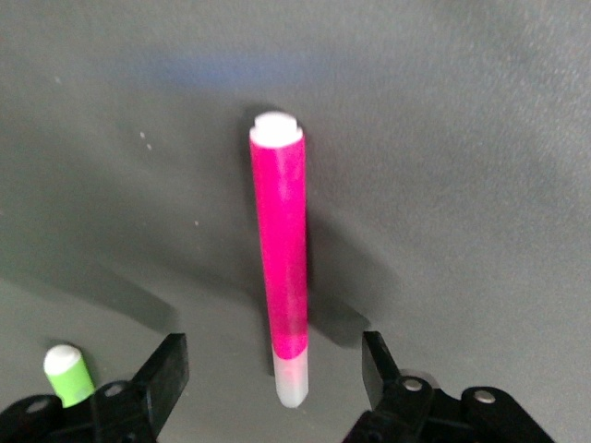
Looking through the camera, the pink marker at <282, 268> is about 0.114m away.
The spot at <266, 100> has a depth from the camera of 0.101m.
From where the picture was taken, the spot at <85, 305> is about 0.158m away.
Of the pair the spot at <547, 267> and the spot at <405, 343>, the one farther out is the spot at <405, 343>.
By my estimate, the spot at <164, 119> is 0.108m from the camera.
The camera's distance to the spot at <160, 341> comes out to 0.166m.
